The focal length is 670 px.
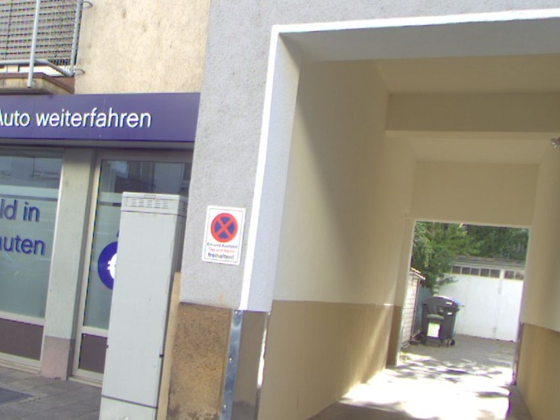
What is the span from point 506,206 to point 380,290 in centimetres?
419

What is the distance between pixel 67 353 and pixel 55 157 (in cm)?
257

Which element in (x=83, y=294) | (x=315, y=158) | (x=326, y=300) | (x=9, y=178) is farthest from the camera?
(x=9, y=178)

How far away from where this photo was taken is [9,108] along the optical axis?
674 cm

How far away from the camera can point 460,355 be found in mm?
19536

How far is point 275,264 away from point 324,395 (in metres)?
3.15

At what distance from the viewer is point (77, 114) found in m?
6.54

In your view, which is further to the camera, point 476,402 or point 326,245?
point 476,402

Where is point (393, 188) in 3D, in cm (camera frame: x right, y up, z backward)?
(179, 30, -1183)

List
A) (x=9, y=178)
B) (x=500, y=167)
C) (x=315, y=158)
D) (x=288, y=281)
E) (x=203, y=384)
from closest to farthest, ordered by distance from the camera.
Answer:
(x=203, y=384) → (x=288, y=281) → (x=315, y=158) → (x=9, y=178) → (x=500, y=167)

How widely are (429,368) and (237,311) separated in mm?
11031

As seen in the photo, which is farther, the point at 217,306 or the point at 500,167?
the point at 500,167

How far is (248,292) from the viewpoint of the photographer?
4894mm

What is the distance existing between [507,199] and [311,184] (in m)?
9.07

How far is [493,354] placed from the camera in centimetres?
2145

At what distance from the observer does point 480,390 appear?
488 inches

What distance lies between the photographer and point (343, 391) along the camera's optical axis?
9004 millimetres

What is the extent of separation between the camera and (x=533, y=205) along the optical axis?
1439 centimetres

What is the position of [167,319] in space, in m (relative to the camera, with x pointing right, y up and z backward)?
(-0.86, -0.81, -5.08)

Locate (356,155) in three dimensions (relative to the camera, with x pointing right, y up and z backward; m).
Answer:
(0.84, 0.60, -8.32)

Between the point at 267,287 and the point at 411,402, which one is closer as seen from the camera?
the point at 267,287

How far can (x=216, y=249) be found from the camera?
4975 mm

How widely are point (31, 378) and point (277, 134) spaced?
3755mm
